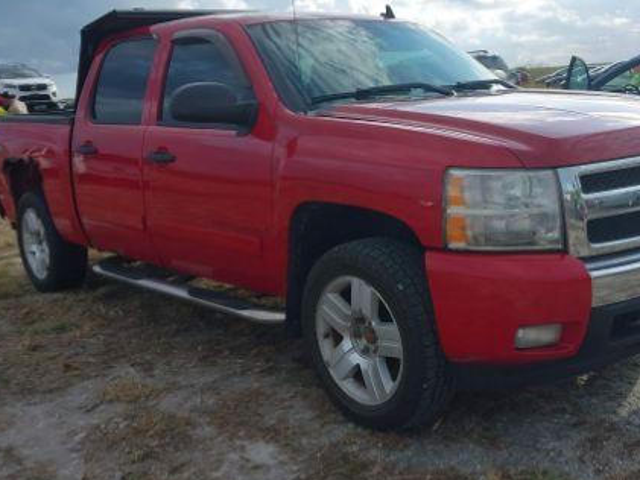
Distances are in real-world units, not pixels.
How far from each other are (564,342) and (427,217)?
0.67m

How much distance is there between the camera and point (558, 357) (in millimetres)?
2803

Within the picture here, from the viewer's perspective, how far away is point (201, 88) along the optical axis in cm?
359

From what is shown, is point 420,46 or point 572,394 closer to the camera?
point 572,394

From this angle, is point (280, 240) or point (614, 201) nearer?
point (614, 201)

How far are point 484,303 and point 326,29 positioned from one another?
6.75 ft

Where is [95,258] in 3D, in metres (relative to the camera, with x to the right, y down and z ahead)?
(-2.07, 0.17, 7.38)

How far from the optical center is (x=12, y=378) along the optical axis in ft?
14.6

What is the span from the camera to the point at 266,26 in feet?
13.5

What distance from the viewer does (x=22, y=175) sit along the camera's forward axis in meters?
6.38

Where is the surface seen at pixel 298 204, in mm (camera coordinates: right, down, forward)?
(-92, -158, 3458)

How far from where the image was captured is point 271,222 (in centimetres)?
365

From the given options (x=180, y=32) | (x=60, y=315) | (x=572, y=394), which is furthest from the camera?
(x=60, y=315)

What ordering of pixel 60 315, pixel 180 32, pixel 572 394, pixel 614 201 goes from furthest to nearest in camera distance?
1. pixel 60 315
2. pixel 180 32
3. pixel 572 394
4. pixel 614 201

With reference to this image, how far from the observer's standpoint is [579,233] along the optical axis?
2754mm

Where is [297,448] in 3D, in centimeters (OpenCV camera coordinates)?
(-9, 87, 327)

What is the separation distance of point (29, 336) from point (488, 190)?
11.6 feet

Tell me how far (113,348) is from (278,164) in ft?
6.20

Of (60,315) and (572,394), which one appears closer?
(572,394)

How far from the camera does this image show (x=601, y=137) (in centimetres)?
286

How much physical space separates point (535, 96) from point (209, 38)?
174cm

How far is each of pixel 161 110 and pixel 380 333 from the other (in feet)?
6.71

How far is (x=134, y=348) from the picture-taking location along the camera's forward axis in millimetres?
4745
